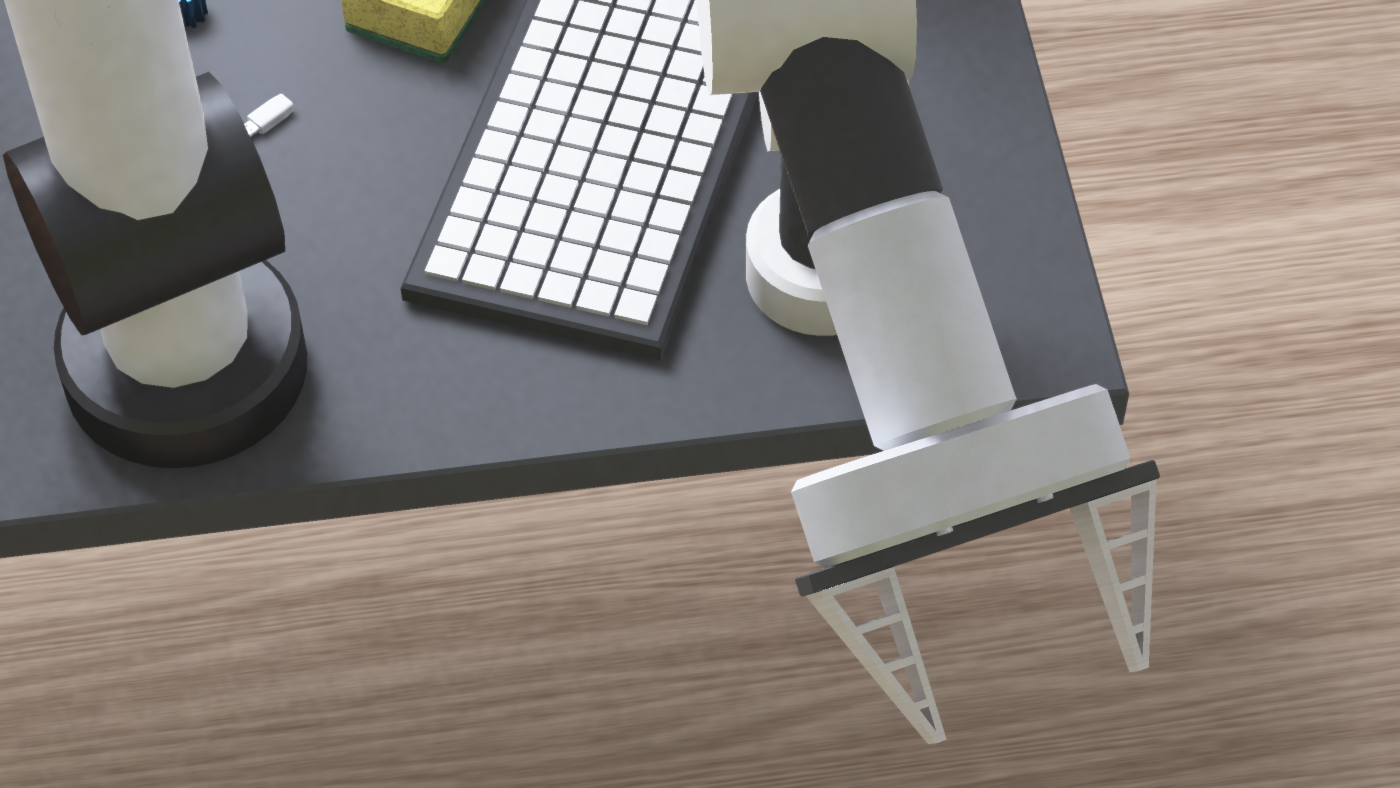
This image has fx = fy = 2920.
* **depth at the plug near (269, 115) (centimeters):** 147
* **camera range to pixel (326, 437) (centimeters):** 136
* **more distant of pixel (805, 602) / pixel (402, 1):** pixel (805, 602)
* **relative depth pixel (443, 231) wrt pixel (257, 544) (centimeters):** -77
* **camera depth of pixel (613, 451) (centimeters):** 136
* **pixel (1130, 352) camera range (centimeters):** 228
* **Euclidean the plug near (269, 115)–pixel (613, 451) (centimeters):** 27
